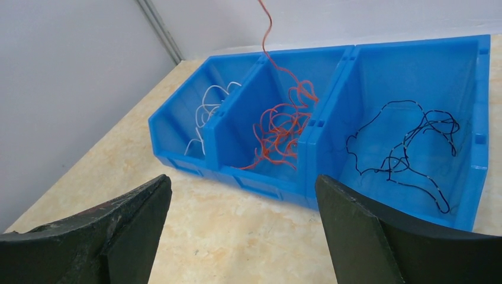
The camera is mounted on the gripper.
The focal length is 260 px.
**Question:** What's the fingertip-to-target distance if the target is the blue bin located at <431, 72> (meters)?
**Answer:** 0.339m

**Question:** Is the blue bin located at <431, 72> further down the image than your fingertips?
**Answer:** no

